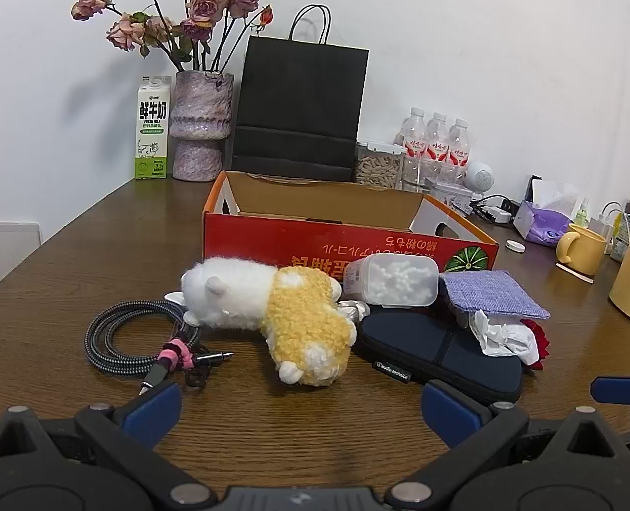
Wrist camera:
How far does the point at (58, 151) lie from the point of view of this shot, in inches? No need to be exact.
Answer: 31 in
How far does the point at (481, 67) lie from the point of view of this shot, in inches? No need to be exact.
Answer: 33 in
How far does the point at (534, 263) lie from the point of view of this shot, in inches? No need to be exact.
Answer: 24 in
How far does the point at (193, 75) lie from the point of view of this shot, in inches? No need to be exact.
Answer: 27 in
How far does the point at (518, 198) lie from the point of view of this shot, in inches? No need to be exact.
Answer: 39 in
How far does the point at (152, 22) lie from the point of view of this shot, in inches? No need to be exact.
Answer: 25 in
